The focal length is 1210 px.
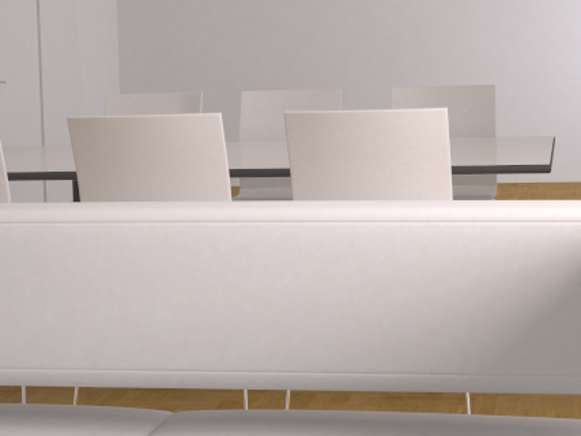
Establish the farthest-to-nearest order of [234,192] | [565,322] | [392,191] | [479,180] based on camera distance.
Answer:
1. [234,192]
2. [479,180]
3. [392,191]
4. [565,322]

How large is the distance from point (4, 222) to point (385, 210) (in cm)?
60

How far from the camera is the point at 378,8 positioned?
384 inches

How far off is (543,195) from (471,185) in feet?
11.8

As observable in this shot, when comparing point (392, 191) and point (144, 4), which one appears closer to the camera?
point (392, 191)

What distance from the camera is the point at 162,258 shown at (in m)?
1.85

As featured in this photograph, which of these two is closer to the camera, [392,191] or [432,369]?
[432,369]

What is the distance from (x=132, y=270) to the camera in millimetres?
1857

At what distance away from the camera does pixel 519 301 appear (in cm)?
172

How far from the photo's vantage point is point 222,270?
1.82 metres

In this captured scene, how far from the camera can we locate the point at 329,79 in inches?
391

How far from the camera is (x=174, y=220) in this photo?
1.86 meters

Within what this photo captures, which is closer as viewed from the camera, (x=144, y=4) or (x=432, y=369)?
(x=432, y=369)

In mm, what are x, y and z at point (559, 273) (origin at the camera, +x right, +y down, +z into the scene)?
(383, 79, 1712)

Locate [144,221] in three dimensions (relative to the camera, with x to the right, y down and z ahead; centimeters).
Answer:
(-22, 0, 187)

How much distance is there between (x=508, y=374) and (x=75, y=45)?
26.6 ft

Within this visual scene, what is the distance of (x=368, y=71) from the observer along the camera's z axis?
388 inches

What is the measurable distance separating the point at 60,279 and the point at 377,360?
0.50 metres

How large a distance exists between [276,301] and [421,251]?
226mm

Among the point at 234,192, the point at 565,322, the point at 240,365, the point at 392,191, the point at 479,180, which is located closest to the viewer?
the point at 565,322

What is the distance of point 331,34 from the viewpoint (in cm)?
988

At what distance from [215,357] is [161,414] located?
0.23 m

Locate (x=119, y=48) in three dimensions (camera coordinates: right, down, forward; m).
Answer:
(-1.46, -1.44, 10.31)
